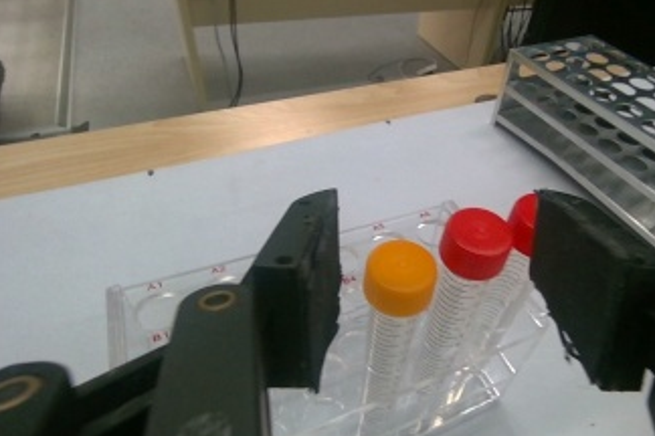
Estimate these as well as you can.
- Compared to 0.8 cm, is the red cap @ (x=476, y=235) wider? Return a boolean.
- true
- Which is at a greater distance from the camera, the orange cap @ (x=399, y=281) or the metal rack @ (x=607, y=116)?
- the metal rack
